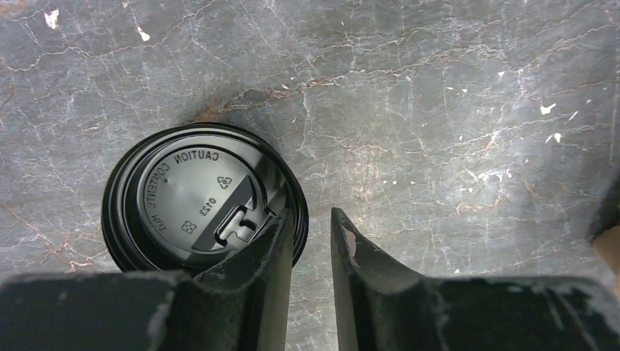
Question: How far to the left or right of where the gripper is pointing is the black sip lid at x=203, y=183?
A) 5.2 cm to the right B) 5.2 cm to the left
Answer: B

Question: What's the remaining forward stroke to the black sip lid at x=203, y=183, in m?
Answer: 0.016 m.

